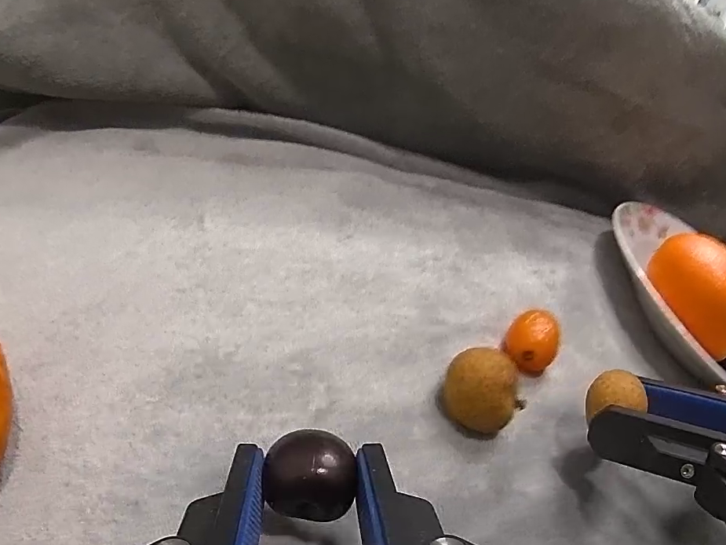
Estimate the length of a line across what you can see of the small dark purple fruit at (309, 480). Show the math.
Physical span ~ 2.2 cm
Endpoints: (302, 519), (319, 429)
Apparent span = sqrt((319 - 302)**2 + (519 - 429)**2) = 92 px
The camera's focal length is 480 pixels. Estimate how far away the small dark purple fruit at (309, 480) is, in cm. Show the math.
Depth = focal length * physical span / apparent span = 480 * 2.2 / 92 = 11.5 cm
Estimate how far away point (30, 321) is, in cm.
14.9
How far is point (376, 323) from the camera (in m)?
0.19
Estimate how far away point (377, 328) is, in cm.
18.4
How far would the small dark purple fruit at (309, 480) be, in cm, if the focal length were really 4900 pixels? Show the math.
Depth = focal length * physical span / apparent span = 4900 * 2.2 / 92 = 117.2 cm
